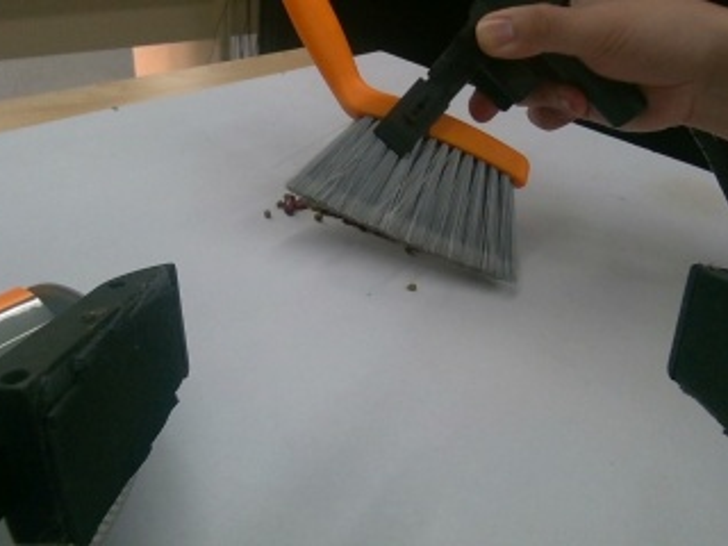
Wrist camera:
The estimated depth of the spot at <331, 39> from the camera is 28.1 cm.
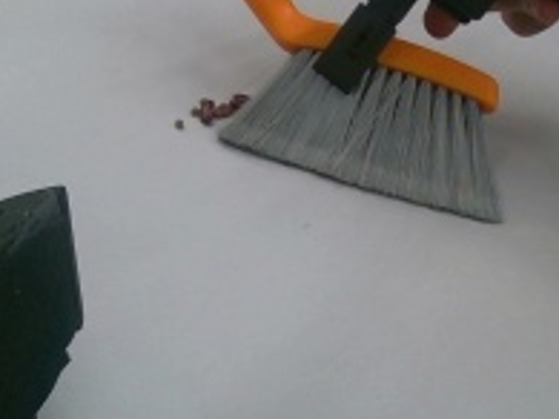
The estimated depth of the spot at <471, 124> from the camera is 32.1 cm.
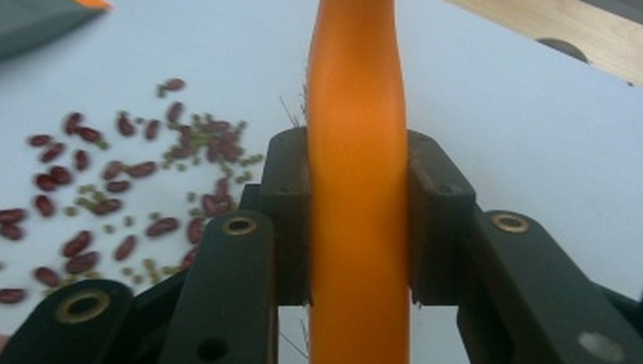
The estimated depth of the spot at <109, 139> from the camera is 25.5 cm.
